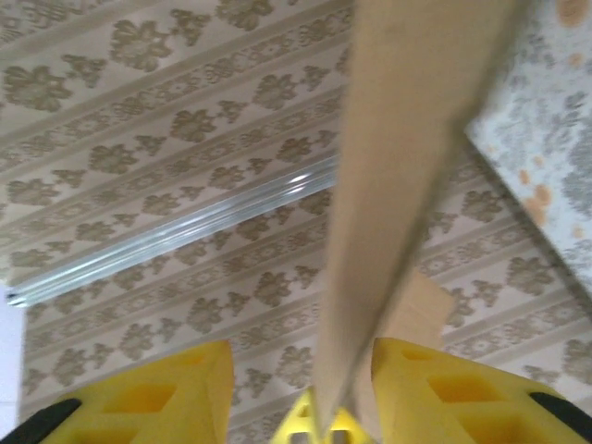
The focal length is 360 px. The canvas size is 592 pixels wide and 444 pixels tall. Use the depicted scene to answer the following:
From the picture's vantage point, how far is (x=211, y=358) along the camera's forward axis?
80 millimetres

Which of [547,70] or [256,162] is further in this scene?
[256,162]

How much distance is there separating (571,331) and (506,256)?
13.9 cm

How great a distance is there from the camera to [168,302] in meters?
0.683

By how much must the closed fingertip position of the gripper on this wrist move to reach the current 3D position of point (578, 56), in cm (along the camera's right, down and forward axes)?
(28.4, -20.3, 27.0)

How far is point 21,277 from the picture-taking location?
0.713m

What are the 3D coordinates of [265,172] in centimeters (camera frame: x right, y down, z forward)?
(-6.3, -9.4, 69.3)

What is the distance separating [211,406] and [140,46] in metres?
0.463

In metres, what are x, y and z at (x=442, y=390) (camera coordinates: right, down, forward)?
(0.029, 0.034, 0.072)

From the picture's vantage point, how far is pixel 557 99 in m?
0.410

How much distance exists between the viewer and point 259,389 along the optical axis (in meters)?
0.586

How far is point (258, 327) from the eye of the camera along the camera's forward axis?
63.1 cm

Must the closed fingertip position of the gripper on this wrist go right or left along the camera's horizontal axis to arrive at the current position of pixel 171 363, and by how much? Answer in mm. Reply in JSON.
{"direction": "left", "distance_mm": 29}

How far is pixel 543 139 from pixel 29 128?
0.662 metres

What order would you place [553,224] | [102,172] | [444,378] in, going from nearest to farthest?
[444,378], [553,224], [102,172]

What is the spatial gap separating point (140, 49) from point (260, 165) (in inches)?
11.34

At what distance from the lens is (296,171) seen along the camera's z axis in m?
0.715

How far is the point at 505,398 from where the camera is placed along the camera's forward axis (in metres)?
0.063

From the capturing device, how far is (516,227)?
0.618 meters

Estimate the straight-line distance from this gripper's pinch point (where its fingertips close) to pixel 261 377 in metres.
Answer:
0.551

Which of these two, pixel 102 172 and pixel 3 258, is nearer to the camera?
pixel 102 172

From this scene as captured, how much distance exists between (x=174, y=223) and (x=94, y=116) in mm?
277

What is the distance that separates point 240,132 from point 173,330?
0.376 m

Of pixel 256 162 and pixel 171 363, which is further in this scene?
pixel 256 162

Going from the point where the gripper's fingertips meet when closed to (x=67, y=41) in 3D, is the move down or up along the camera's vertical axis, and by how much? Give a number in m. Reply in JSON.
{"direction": "up", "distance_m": 0.236}

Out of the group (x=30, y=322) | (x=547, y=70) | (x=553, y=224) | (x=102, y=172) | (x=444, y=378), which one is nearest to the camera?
(x=444, y=378)

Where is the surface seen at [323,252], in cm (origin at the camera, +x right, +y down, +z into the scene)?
(4.5, 5.6, 67.1)
